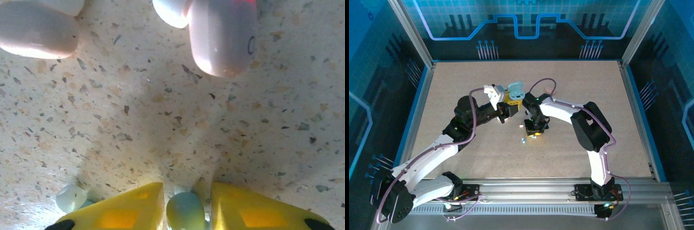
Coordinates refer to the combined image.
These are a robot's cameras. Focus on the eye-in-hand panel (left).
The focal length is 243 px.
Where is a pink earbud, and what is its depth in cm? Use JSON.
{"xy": [223, 27], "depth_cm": 5.1}
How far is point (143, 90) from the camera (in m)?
0.08
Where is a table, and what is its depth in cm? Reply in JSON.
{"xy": [171, 109], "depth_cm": 7.8}
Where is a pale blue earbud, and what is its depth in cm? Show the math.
Position in the image: (186, 220)
Edge pixels: (167, 222), (205, 218)
Span in the image = √((205 - 167)² + (222 - 218)²) = 38 px
Physical span ≈ 1.4 cm
Depth = focal length × physical span / span in the image = 243 × 1.4 / 38 = 9.0 cm
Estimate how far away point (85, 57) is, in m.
0.07
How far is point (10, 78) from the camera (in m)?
0.08
